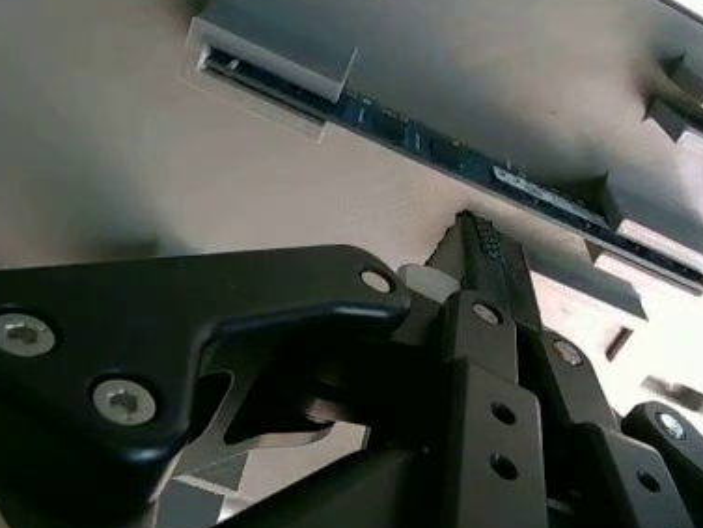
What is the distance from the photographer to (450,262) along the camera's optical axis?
0.513 feet

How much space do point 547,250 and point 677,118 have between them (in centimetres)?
5.3

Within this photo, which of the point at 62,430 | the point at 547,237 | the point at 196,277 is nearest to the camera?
the point at 62,430

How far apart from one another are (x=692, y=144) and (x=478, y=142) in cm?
5.5

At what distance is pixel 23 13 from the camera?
0.636ft

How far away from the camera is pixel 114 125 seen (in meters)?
0.205

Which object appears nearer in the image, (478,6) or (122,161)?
(478,6)

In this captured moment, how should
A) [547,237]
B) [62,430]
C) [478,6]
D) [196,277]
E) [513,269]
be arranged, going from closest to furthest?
1. [62,430]
2. [196,277]
3. [513,269]
4. [478,6]
5. [547,237]

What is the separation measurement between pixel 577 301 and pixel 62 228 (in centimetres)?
14.9

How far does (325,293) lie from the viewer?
0.111 m

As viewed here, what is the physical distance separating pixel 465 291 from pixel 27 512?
0.076 meters

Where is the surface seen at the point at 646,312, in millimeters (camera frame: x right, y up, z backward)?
(90, -15, -217)

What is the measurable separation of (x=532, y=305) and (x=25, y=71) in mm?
144

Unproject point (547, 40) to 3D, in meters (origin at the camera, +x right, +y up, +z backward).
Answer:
(0.049, 0.056, -0.183)

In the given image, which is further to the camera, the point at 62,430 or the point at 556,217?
the point at 556,217

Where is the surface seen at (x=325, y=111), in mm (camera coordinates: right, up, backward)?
(-5, 34, -170)

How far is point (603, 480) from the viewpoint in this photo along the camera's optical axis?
0.295 feet

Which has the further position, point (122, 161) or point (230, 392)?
point (122, 161)

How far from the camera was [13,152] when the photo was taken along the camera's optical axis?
0.212 m

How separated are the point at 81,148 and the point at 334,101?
0.079 metres

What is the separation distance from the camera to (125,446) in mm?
73

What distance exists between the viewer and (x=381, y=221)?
210 millimetres

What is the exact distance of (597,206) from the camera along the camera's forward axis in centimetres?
19.8
